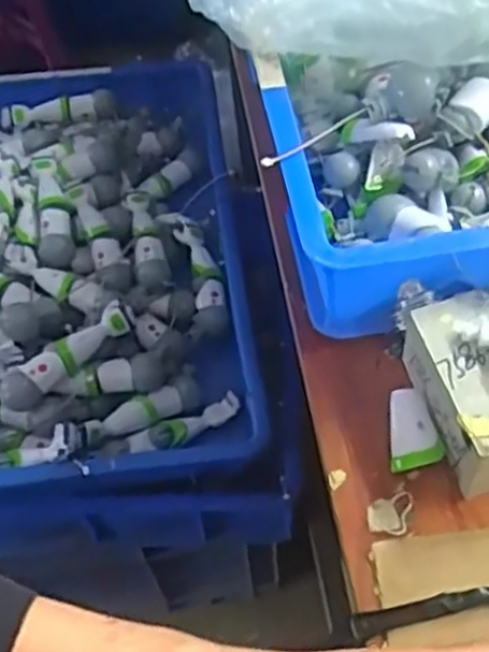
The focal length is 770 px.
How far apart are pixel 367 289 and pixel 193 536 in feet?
1.476

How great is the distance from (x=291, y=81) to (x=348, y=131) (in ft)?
0.246

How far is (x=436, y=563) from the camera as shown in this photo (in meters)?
0.381

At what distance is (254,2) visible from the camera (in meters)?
0.480

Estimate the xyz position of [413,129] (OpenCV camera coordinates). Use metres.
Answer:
(0.109, -0.126, 0.486)

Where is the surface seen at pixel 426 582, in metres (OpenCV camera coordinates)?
(0.089, 0.126, 0.374)

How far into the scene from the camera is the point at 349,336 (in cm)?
45.8

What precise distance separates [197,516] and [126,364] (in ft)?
0.537

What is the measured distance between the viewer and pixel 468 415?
1.227 feet

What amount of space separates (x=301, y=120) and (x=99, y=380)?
0.344 meters

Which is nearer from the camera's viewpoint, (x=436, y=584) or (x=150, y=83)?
(x=436, y=584)

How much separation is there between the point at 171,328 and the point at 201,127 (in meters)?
0.303

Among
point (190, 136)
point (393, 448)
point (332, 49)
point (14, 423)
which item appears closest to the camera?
point (393, 448)

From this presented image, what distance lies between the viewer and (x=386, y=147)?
492 millimetres

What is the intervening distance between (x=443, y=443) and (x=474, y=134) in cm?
21.2

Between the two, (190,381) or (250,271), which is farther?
(250,271)

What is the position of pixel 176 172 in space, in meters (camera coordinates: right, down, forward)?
(-0.081, -0.189, 0.962)

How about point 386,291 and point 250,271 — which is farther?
point 250,271

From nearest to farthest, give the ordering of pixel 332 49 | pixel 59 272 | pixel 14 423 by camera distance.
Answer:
pixel 332 49 < pixel 14 423 < pixel 59 272

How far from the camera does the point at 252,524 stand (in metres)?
0.783

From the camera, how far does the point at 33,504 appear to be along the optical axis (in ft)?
2.414

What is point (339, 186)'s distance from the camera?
0.507 metres

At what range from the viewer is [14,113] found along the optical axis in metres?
1.005
